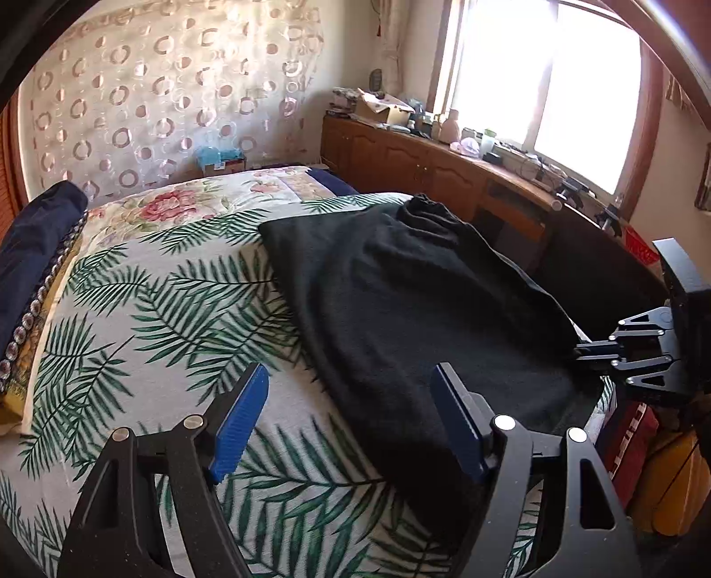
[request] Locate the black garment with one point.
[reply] <400, 303>
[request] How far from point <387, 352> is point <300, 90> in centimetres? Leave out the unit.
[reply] 210
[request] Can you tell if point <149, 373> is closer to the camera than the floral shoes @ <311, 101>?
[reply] can't see any floral shoes
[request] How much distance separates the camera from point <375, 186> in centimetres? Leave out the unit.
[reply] 167
